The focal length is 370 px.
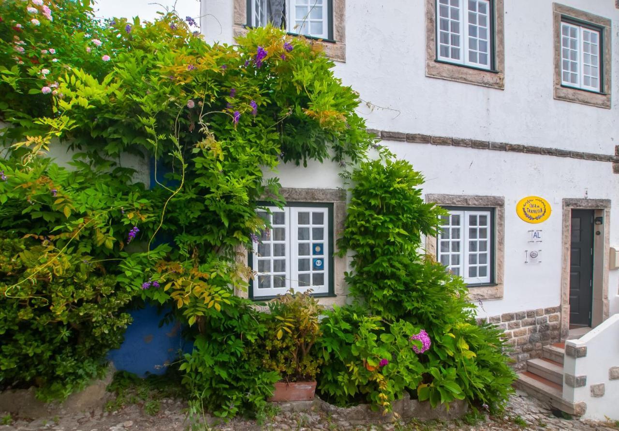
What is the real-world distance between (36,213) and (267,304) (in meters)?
2.31

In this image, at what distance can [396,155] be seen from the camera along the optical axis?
504 cm

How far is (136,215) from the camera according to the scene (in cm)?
328

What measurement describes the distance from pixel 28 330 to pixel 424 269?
3.97 metres

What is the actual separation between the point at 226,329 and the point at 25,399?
5.92ft

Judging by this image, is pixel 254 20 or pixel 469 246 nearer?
pixel 254 20

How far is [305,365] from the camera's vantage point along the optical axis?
3795 mm

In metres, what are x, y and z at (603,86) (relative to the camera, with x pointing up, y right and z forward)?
(2.30, 5.26, 6.54)

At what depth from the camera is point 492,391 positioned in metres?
4.31

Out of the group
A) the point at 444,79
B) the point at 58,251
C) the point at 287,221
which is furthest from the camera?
the point at 444,79

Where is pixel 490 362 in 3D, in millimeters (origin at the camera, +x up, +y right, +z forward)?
(-1725, 2121, 4281)

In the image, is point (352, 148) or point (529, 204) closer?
point (352, 148)

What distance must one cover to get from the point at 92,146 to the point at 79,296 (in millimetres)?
1530

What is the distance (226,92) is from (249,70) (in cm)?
33

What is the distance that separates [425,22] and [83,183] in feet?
15.8

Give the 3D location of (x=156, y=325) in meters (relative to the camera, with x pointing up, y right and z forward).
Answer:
(-1.18, -1.64, 3.93)

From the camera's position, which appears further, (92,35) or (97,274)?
(92,35)

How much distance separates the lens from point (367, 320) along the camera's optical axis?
396cm

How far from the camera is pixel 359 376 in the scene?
373 cm

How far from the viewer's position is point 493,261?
18.5ft

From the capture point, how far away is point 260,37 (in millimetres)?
3629

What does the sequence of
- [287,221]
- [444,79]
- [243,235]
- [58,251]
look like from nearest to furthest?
1. [58,251]
2. [243,235]
3. [287,221]
4. [444,79]

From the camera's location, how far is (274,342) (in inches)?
143
